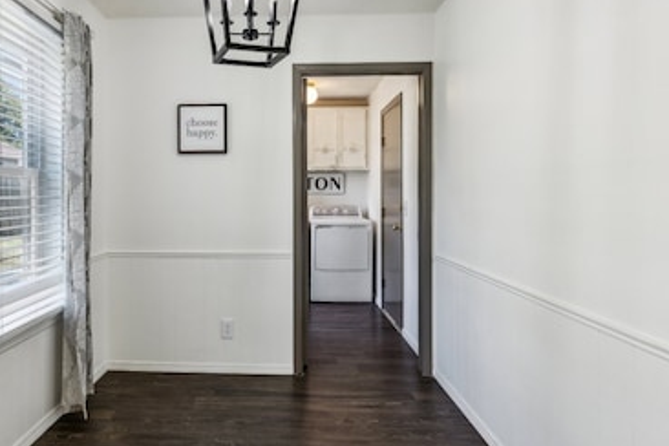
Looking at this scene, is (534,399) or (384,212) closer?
(534,399)

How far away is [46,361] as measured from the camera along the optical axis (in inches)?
92.7

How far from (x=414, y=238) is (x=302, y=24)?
176 centimetres

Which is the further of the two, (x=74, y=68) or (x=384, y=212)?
(x=384, y=212)

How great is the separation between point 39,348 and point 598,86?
2.63 metres

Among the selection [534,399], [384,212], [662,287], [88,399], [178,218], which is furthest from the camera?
[384,212]

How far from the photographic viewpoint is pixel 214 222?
3.25 metres

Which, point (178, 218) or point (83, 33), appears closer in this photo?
point (83, 33)

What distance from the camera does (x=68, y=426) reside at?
241cm

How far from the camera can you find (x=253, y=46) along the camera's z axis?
149cm

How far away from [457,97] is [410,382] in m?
1.82

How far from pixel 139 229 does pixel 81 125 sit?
39.1 inches

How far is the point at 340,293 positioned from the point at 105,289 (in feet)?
9.11

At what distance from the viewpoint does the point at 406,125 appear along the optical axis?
3.99 metres

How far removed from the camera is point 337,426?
8.64ft

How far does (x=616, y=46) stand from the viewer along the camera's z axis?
1.55 meters

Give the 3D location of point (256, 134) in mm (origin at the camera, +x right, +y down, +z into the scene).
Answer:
(-552, -614, 3219)

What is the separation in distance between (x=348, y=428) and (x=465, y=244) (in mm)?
1184

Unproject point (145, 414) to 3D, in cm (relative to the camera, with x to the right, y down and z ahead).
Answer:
(-107, 106, 261)

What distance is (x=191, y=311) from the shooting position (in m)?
3.27

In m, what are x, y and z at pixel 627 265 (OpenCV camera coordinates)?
(0.82, 0.11, 1.54)

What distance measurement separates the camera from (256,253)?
3282 mm

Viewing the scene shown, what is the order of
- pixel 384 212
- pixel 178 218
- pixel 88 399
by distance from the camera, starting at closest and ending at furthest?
1. pixel 88 399
2. pixel 178 218
3. pixel 384 212
